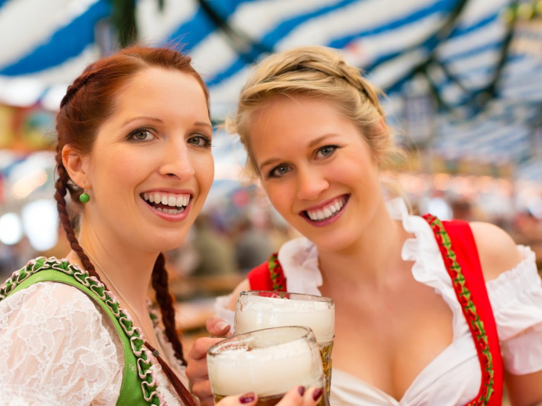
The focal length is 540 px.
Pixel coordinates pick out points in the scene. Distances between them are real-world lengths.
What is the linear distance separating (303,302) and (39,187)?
35.1 ft

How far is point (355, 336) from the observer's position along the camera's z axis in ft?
4.77

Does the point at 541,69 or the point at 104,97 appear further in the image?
the point at 541,69

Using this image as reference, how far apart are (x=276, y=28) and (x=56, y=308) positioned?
216 inches

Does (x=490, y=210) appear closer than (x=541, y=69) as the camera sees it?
No

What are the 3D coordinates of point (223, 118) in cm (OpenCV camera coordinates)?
(-18, -31, 201)

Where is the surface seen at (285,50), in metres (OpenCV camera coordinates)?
(0.04, -0.44, 1.56)

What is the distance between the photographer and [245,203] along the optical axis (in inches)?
516

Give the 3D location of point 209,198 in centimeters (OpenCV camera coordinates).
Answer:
(-157, -11, 1381)

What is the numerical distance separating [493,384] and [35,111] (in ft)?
17.0

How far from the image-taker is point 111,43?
329 centimetres

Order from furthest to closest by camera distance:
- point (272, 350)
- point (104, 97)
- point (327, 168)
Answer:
point (327, 168)
point (104, 97)
point (272, 350)

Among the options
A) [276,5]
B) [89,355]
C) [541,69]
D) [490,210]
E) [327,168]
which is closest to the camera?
[89,355]

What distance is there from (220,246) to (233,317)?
4259 mm

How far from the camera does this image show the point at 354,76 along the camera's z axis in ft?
5.08

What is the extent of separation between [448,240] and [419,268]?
0.11m

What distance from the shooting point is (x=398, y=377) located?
137 cm

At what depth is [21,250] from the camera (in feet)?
22.8

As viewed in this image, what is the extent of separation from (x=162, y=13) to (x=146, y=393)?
119 inches

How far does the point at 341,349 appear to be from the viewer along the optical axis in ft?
4.71

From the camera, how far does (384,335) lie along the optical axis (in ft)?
4.73

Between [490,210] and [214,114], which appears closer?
[214,114]

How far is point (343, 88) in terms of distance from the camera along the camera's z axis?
145cm
